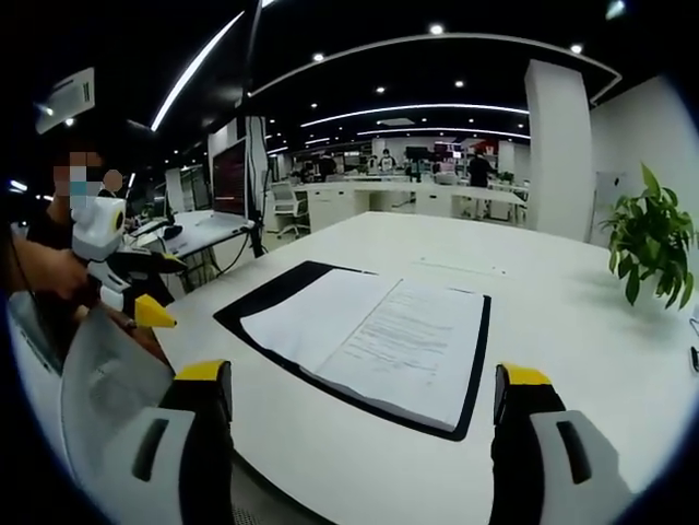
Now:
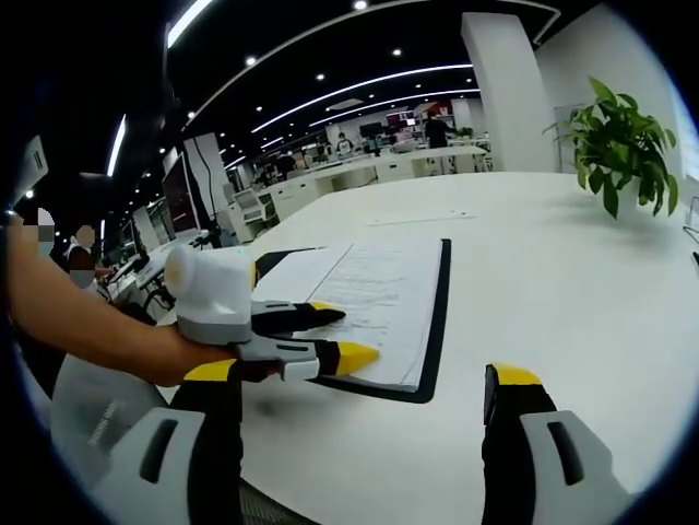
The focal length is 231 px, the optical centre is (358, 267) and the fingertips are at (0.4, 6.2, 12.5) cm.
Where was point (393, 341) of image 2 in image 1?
[440, 385]
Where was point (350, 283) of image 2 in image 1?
[400, 320]
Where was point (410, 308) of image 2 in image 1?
[455, 359]
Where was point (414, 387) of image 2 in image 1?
[452, 427]
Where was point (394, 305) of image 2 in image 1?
[442, 353]
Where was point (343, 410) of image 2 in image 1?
[385, 436]
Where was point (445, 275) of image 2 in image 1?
[484, 331]
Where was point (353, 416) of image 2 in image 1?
[394, 442]
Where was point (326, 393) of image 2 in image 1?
[367, 417]
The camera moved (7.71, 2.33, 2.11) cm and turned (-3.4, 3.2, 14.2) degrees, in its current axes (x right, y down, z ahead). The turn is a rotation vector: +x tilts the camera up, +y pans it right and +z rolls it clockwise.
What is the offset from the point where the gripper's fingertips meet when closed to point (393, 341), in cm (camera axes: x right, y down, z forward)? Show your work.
In image 1: (440, 385)
Lens distortion: too large to triangulate
Depth by eye ≈ 22.9 cm
Right of the camera ≈ 3.6 cm
Down from the camera ≈ 7.6 cm
From the fingertips = (right, down, depth) − fingertips = (3.6, 7.6, 22.9) − (0.4, 6.2, 12.5) = (3.2, 1.4, 10.4) cm
Is that point where the fingertips would close? no
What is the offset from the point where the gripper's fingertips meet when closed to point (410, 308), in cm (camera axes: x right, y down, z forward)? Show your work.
In image 1: (455, 359)
Lens distortion: too large to triangulate
Depth by eye ≈ 26.7 cm
Right of the camera ≈ 6.1 cm
Down from the camera ≈ 4.9 cm
From the fingertips = (right, down, depth) − fingertips = (6.1, 4.9, 26.7) − (0.4, 6.2, 12.5) = (5.7, -1.3, 14.2) cm
Is that point where the fingertips would close? no
